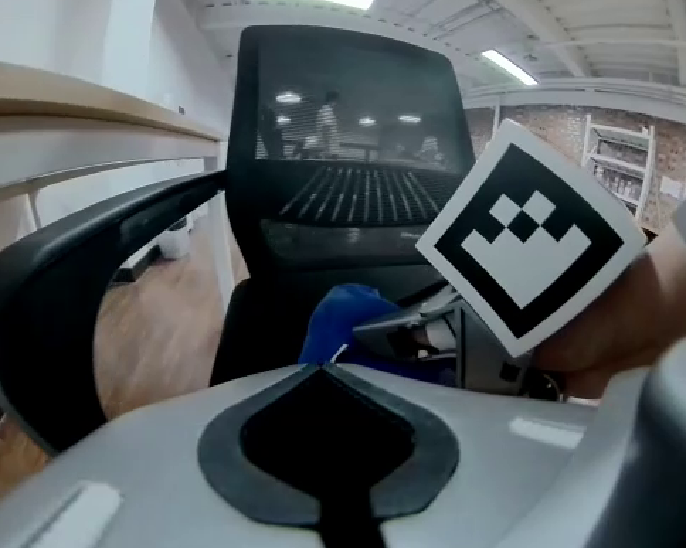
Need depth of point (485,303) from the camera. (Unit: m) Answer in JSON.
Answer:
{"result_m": 0.077}
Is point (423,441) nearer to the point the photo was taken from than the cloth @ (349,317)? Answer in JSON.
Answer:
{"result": true}
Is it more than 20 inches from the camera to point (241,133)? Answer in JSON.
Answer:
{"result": false}
